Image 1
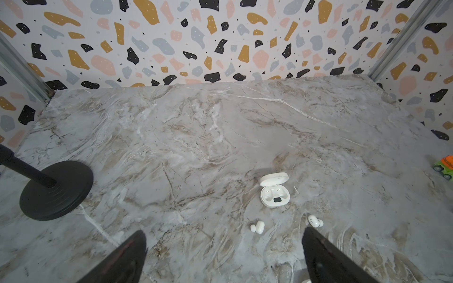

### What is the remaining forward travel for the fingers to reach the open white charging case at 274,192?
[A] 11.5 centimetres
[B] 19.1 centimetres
B

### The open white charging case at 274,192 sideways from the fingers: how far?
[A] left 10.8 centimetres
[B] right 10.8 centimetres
B

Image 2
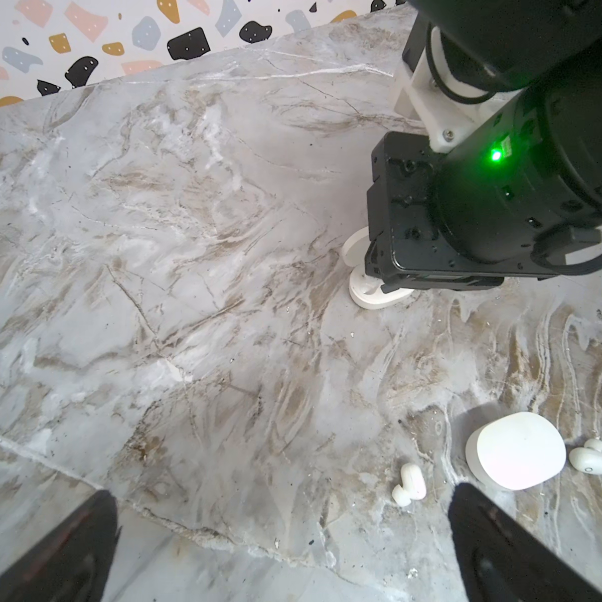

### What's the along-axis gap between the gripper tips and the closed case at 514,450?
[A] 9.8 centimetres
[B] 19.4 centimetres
A

